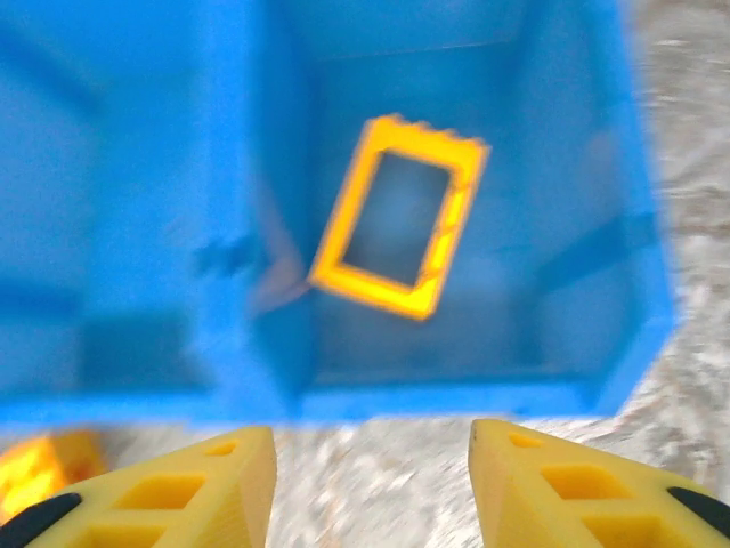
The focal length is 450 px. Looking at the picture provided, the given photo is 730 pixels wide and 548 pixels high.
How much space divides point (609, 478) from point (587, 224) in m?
0.140

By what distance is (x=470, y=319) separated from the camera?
0.831ft

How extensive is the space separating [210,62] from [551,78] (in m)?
0.160

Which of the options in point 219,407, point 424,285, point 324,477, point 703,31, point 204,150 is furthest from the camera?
point 703,31

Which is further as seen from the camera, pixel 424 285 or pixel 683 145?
pixel 683 145

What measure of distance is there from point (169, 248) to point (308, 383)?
13.1cm

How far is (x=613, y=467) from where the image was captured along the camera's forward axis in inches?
2.70

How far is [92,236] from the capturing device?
0.925 feet

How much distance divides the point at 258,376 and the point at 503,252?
159mm

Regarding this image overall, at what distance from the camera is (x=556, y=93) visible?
21.4 cm

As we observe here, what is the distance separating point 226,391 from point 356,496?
11.7 cm

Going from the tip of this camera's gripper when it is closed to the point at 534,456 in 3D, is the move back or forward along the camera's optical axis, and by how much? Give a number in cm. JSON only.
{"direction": "back", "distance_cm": 2.0}

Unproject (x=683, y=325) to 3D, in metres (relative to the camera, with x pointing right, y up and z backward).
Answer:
(0.175, -0.028, -0.243)

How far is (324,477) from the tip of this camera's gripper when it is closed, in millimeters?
176

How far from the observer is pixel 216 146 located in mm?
168

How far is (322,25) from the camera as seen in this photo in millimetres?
250

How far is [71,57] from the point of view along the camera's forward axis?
260mm

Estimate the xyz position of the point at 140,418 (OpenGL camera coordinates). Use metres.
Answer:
(-0.108, -0.069, -0.211)

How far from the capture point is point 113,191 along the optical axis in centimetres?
29.0

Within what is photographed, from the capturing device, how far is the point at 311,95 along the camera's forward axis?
27.4 centimetres

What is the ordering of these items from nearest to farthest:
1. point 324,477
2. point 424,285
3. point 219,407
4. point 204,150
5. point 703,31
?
point 204,150 → point 219,407 → point 424,285 → point 324,477 → point 703,31

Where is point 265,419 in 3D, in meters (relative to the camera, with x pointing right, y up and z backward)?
(-0.045, -0.064, -0.198)

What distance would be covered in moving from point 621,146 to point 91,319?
0.965 ft

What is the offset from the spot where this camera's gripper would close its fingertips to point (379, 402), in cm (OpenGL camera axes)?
(0.5, -2.2, -10.6)

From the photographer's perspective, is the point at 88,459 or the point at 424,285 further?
the point at 88,459

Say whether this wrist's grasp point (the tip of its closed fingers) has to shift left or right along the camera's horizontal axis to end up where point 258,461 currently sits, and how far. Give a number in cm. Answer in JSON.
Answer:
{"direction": "left", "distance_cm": 2.1}

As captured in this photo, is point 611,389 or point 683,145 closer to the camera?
point 611,389
